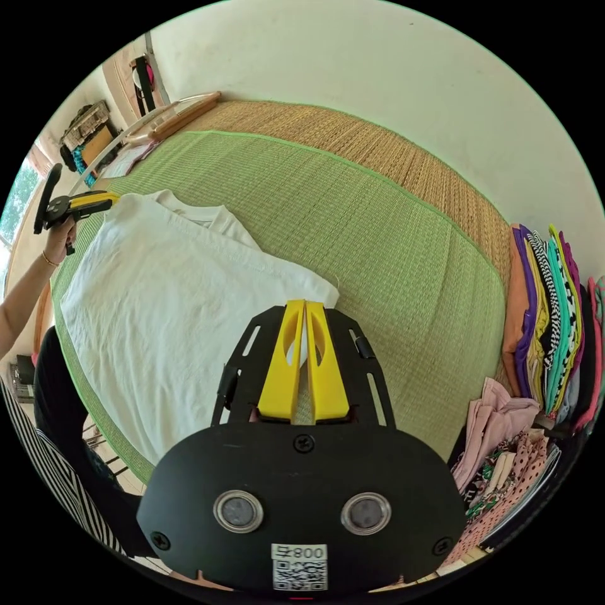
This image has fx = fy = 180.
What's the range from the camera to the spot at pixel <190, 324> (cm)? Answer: 19.5
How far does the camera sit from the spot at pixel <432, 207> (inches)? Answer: 9.7
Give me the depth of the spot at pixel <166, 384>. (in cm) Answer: 18.1
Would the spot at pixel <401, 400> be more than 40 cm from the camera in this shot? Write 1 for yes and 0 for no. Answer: 0
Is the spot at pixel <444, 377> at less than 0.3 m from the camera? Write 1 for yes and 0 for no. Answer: 1
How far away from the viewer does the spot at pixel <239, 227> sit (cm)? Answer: 22.1
